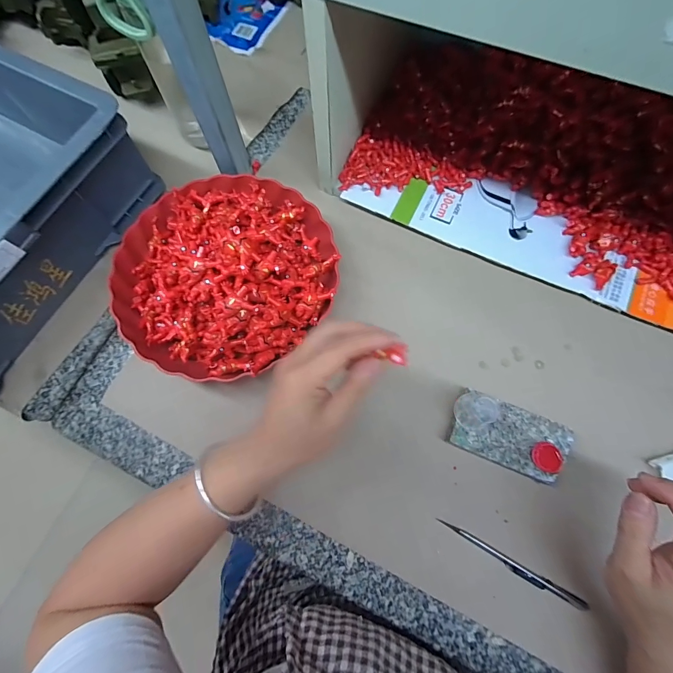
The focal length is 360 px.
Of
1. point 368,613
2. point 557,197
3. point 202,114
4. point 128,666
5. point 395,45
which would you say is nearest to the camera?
point 128,666

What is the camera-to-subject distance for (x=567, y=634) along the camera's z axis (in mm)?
320

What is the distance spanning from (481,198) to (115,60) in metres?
0.506

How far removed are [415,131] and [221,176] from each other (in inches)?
10.32

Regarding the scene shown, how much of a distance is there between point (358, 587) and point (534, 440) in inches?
8.79

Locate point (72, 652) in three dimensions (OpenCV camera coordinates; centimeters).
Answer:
(-16.6, 19.9, 22.4)

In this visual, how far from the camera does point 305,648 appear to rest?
0.263 m

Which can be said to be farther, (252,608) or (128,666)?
(252,608)

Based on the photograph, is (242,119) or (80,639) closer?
(80,639)

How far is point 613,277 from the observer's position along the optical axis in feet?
1.371

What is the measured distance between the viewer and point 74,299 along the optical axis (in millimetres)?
434

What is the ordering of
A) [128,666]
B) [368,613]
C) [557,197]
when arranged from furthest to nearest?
[557,197] → [368,613] → [128,666]

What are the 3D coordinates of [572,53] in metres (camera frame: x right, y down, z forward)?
(0.153, -0.183, 0.231)

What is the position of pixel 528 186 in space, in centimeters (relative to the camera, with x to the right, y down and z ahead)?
(24.3, -19.0, 45.2)

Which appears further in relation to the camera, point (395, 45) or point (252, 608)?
point (395, 45)

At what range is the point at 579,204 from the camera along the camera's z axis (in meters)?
0.440

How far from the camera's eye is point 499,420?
365 millimetres

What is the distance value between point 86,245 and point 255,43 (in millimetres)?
414

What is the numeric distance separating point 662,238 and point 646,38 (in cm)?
28.8

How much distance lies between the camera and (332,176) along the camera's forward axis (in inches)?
17.39

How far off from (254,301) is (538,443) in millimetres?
318

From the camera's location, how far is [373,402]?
0.409 metres

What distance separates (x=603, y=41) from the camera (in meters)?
0.220
